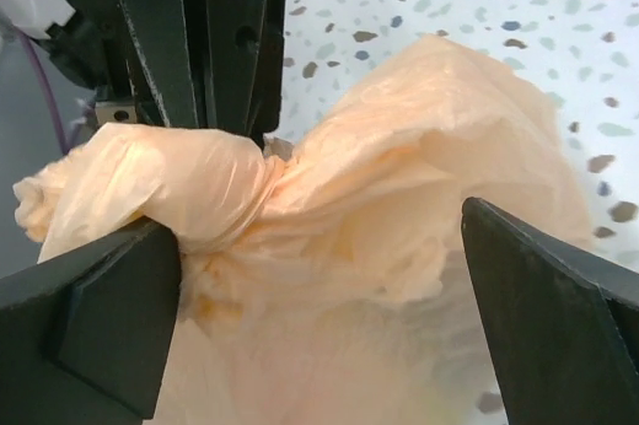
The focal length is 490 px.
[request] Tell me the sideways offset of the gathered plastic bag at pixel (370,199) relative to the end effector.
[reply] For the gathered plastic bag at pixel (370,199): 1.3 cm right.
